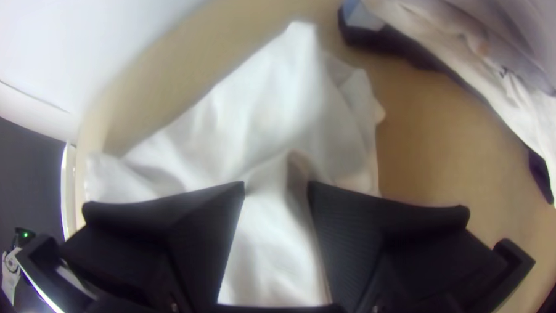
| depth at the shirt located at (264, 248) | 16.8 cm. |
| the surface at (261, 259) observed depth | 17.0 cm. |
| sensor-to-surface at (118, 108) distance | 35.7 cm. |
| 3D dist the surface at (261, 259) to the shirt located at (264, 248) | 1.3 cm. |
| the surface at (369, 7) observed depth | 13.7 cm. |
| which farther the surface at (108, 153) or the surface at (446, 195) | The surface at (108, 153). |
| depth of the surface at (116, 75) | 58.0 cm. |
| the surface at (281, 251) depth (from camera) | 15.9 cm. |
